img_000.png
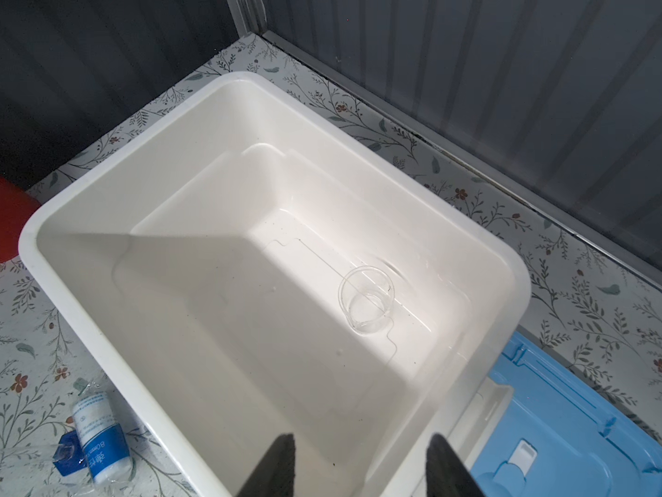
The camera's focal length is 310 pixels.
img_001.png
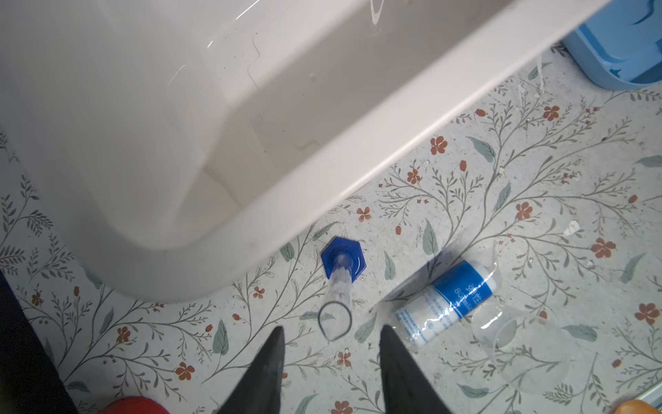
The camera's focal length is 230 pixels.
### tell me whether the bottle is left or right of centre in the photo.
right

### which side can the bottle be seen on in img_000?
left

